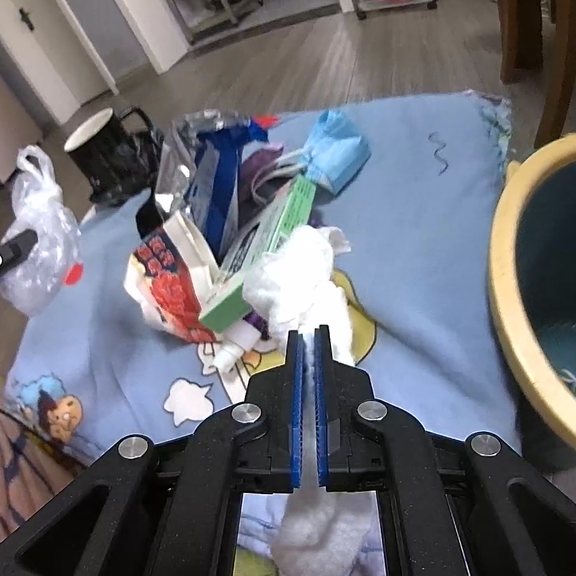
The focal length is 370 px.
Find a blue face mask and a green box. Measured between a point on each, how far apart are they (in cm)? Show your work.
Blue face mask: at (339, 150), depth ≈ 31.4 cm
Green box: at (268, 239), depth ≈ 23.2 cm
Gap across the image ≈ 9.7 cm
Depth gap = 31.4 - 23.2 = 8.2 cm
Total distance = √(gap across the image² + depth gap²) = √(9.7² + 8.2²) = 12.7 cm
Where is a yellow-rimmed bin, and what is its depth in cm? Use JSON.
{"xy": [505, 239], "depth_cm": 19.9}
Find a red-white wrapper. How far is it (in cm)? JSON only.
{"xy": [167, 280], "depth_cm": 25.8}
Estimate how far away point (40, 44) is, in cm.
191.0
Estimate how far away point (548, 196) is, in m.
0.237
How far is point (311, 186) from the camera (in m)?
0.295
